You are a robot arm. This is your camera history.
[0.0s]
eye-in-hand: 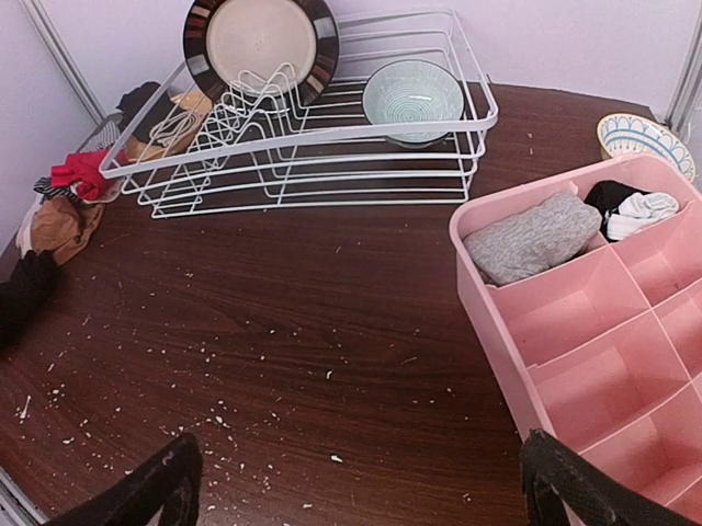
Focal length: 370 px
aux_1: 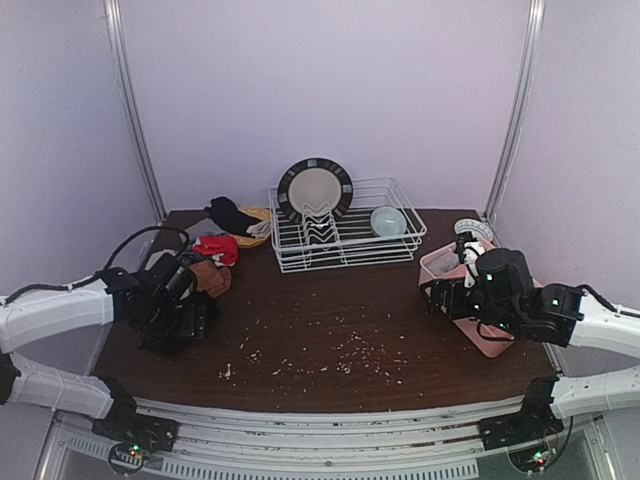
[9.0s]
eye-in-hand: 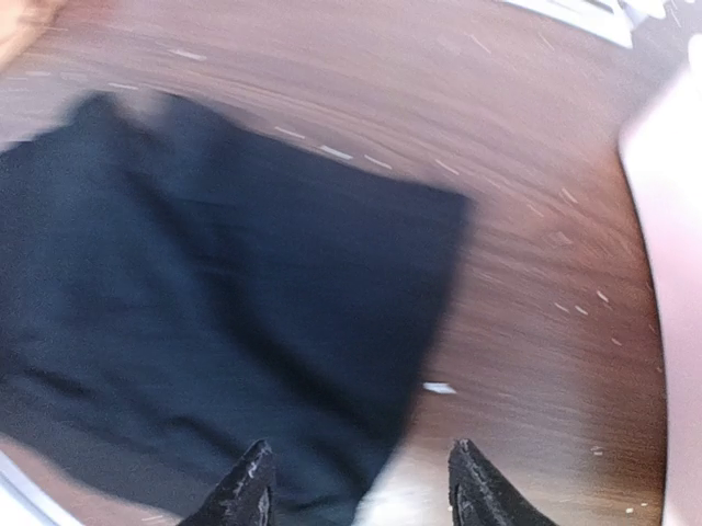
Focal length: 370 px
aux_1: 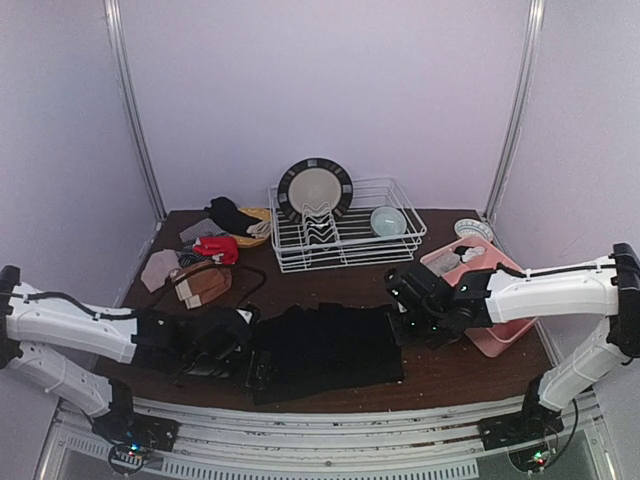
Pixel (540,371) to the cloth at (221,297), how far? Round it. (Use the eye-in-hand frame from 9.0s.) 6 in.
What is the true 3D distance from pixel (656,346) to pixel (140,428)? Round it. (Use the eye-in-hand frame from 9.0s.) 11 in.
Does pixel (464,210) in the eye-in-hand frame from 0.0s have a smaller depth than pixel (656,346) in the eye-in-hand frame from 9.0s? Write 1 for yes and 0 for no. 0
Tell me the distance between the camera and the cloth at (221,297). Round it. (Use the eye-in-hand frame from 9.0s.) 7 in.
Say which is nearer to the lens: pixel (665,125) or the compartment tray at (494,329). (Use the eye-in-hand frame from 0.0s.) The compartment tray at (494,329).
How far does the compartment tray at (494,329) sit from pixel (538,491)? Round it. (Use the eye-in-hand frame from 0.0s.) 5 in.
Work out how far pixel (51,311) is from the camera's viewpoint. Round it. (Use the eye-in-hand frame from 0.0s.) 15 in.
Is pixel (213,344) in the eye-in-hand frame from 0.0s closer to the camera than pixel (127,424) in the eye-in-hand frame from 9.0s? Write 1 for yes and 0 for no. 0
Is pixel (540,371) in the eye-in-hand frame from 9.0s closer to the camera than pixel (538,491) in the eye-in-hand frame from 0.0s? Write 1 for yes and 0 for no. 0
